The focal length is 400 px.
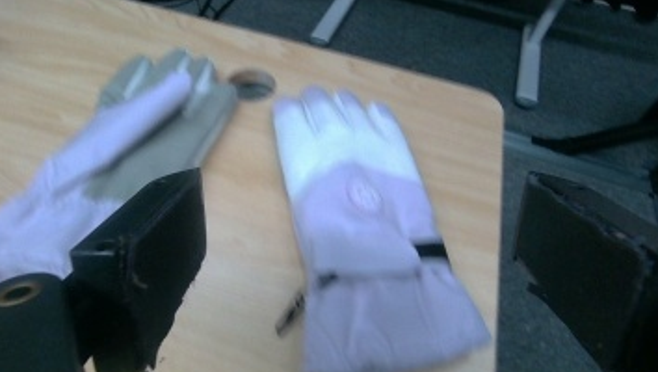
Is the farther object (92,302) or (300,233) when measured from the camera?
(300,233)

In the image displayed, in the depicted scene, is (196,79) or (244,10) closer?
(196,79)

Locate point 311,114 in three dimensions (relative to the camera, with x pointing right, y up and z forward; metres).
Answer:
(-0.015, 0.060, 0.335)

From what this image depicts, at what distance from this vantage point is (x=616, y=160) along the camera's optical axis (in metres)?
1.232

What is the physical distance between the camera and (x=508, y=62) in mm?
1497

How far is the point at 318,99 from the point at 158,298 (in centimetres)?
29.4

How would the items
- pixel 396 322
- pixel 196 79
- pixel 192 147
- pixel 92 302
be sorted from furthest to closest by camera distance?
pixel 196 79 > pixel 192 147 > pixel 396 322 > pixel 92 302

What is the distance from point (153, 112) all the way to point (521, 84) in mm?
1349

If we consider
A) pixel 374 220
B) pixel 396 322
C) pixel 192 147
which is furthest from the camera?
pixel 192 147

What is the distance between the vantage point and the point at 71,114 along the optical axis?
35.0 centimetres

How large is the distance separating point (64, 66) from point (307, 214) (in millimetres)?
303

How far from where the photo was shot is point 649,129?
1.077 meters

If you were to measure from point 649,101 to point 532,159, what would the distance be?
64.6 cm

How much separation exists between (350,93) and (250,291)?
194 millimetres

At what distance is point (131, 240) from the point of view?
6.4 centimetres

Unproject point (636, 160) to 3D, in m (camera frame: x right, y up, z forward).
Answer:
(0.934, 0.077, 1.240)

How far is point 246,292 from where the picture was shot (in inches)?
10.79

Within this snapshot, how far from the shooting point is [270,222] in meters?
0.308

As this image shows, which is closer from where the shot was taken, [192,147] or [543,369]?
[192,147]

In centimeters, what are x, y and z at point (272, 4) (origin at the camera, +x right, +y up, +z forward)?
(-22.6, 72.3, 158.1)

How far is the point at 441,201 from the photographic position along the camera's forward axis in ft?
1.102

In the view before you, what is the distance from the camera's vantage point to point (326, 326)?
9.37 inches

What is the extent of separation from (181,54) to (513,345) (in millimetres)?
875
